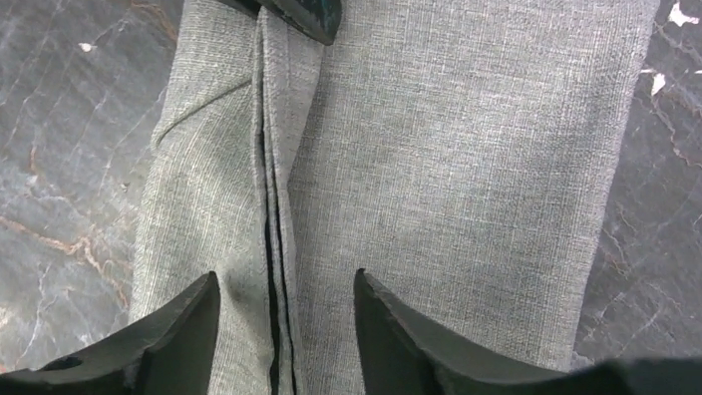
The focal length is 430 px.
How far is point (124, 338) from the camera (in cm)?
9.0
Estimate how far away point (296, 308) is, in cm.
16.1
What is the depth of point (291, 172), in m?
0.16
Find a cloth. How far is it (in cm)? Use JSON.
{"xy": [400, 153], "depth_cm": 15.8}
